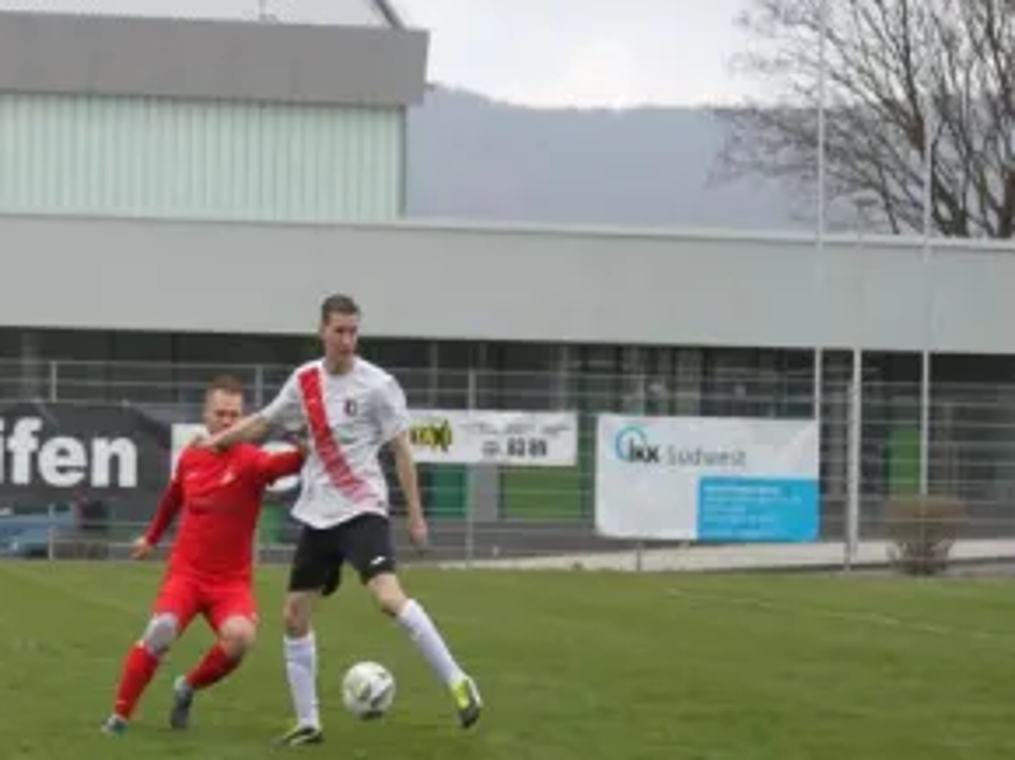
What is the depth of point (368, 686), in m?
15.84
